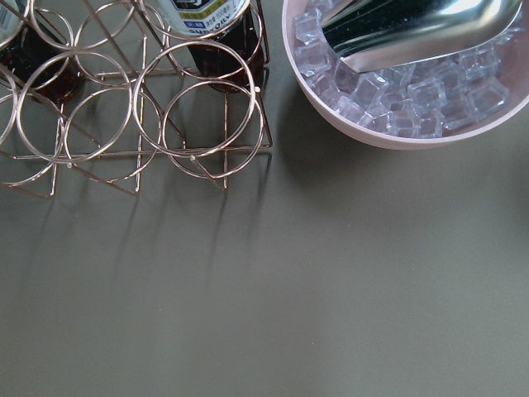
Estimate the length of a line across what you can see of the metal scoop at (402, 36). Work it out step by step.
Physical span: about 12.2 cm
Endpoints: (325, 36), (494, 36)
Apparent span = 494 - 325 = 169 px
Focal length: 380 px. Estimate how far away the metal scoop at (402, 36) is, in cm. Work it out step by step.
Depth = focal length * physical span / apparent span = 380 * 12.2 / 169 = 27.4 cm
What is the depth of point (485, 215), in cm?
34.7
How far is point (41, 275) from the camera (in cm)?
37.7
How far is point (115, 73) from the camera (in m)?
0.407
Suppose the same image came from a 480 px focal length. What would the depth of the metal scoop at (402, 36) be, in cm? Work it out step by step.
Depth = focal length * physical span / apparent span = 480 * 12.2 / 169 = 34.7 cm
